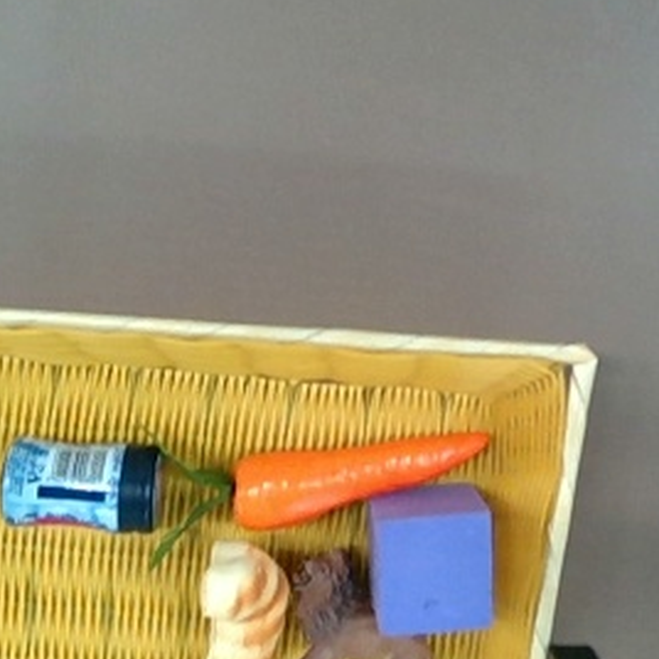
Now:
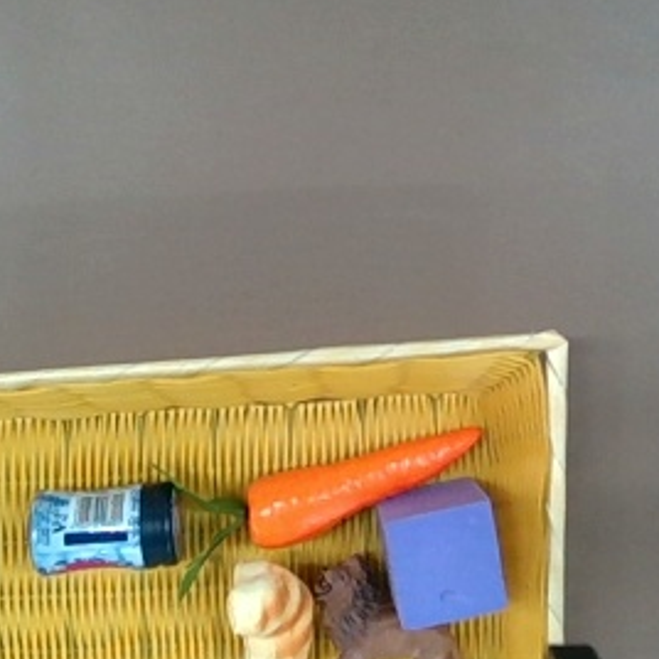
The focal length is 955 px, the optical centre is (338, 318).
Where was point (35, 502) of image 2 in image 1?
[12, 448]
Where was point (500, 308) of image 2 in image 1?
[527, 312]
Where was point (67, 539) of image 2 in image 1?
[41, 492]
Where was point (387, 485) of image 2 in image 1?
[384, 481]
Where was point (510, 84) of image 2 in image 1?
[573, 77]
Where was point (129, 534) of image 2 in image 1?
[106, 495]
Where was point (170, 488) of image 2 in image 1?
[156, 452]
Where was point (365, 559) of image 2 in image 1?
[348, 553]
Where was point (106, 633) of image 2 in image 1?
[68, 592]
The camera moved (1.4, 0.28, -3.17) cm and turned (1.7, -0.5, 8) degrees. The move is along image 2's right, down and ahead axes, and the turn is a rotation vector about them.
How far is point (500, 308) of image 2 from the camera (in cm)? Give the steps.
Same point in image 1: (527, 312)
Lens distortion: small
Corrected for the turn = (527, 312) rotated by (-1.7, 0.5, -8) degrees = (535, 313)
Shift in x = 535 - 500 = 35 px
Pixels from centre = 535 - 338 = 197 px
Depth = (focal length * move right - pixels from centre * move ahead) / shift = (955 * 1.4 - 197 * (-3.17)) / 35 = (1337 - (-624.49)) / 35 = 1961.49 / 35 = 56.0 cm
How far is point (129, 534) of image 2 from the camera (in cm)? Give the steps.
Same point in image 1: (106, 495)
Lens distortion: small
Corrected for the turn = (106, 495) rotated by (-1.7, 0.5, -8) degrees = (142, 554)
Shift in y = 554 - 534 = 20 px
Pixels from centre = 554 - 318 = 236 px
Depth = (focal length * move down - pixels from centre * move ahead) / shift = (955 * 0.28 - 236 * (-3.17)) / 20 = (267.4 - (-748.12)) / 20 = 1015.52 / 20 = 50.8 cm
